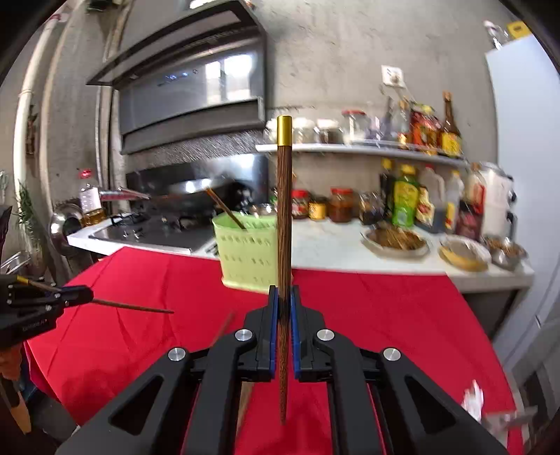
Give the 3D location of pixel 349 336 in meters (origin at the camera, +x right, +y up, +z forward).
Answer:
(0.103, -0.149, 0.296)

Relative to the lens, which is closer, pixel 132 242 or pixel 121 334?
pixel 121 334

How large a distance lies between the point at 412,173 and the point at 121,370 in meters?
0.972

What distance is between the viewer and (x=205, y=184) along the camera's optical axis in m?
0.875

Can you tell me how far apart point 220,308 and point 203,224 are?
0.480m

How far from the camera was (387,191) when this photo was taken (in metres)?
0.742

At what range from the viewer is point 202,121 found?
0.802 metres

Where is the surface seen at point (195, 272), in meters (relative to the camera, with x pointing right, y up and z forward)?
(-0.209, -0.080, 0.481)

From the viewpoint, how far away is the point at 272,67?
68.5cm

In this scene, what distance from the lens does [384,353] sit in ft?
0.214

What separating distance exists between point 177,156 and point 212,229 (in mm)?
499

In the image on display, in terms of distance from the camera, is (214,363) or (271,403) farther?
(271,403)

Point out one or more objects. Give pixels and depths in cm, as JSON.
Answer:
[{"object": "white counter", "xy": [333, 250], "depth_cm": 59.0}]

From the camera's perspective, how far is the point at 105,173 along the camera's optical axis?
1.038 m

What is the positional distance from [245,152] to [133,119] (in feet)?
2.328

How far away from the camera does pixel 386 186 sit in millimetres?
736

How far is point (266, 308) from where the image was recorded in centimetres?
9.9

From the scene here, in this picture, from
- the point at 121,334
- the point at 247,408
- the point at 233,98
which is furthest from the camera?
the point at 233,98
